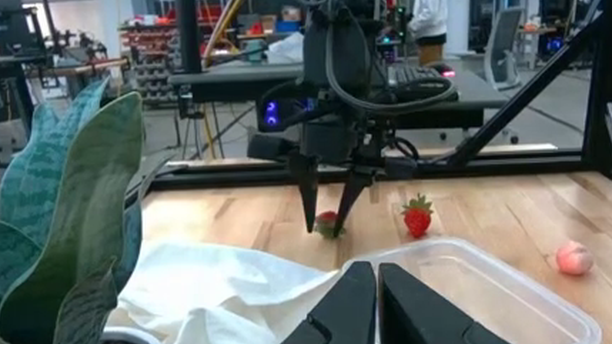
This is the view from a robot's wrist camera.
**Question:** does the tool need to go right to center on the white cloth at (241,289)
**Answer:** no

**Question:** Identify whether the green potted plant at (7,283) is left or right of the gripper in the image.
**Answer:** left

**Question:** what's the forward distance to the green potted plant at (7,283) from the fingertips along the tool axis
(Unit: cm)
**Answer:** 9 cm

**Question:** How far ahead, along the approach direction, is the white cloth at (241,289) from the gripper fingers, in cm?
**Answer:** 25 cm

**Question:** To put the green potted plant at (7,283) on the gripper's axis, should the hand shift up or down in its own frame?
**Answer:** down

